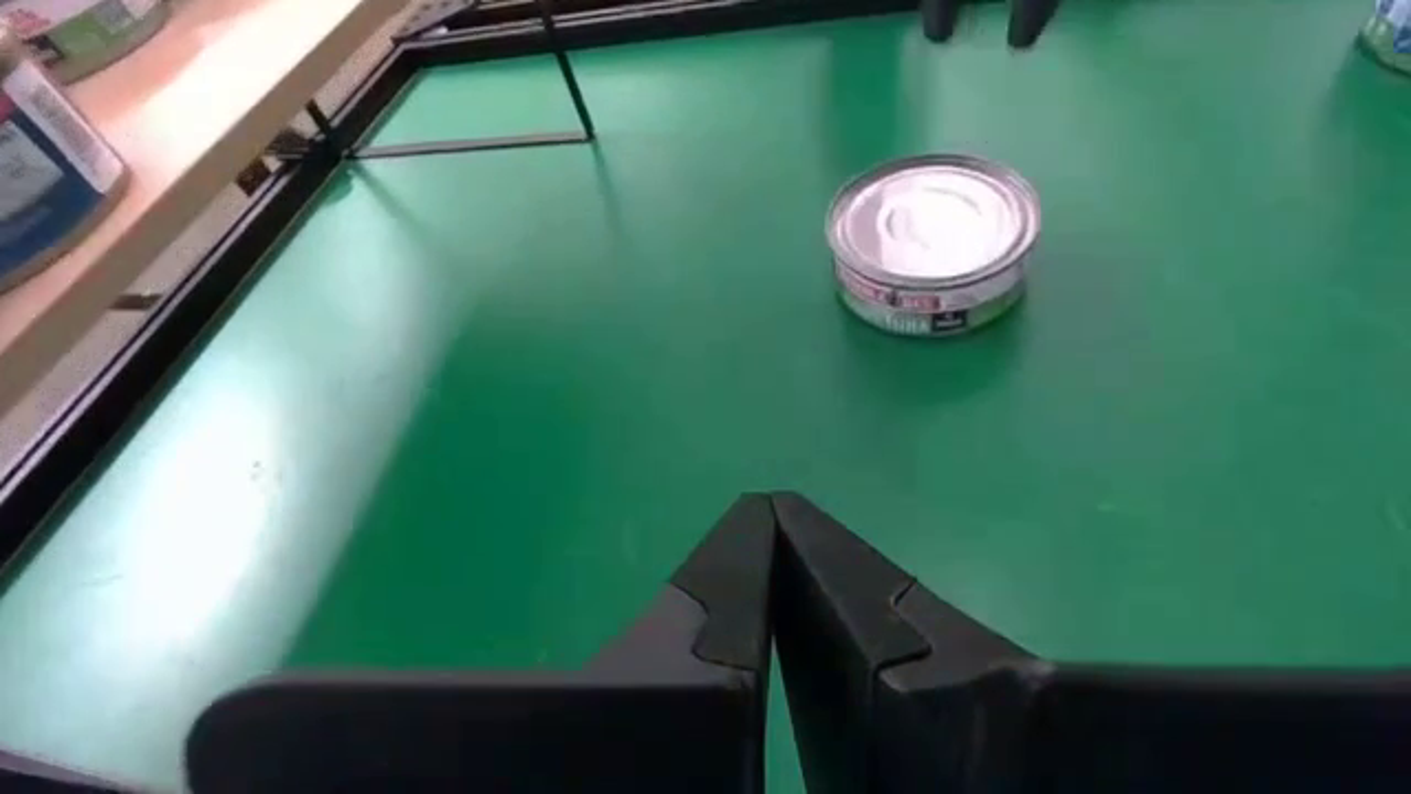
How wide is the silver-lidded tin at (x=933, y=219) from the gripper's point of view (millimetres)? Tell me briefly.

Looks like 80 mm.

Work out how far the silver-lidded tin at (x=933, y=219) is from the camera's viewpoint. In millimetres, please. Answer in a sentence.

It's 302 mm away.

